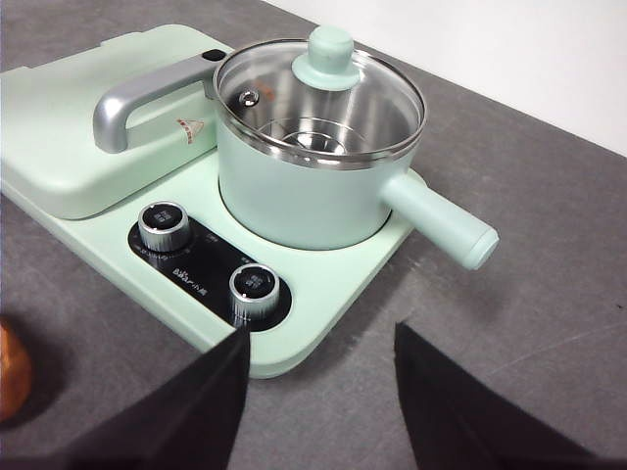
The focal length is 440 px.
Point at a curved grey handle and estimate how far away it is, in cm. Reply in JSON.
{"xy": [116, 105], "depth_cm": 31.6}
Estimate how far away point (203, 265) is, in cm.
31.1
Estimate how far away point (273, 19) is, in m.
0.745
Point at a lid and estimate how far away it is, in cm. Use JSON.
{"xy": [323, 88], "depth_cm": 30.3}
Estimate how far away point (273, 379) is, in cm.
32.2
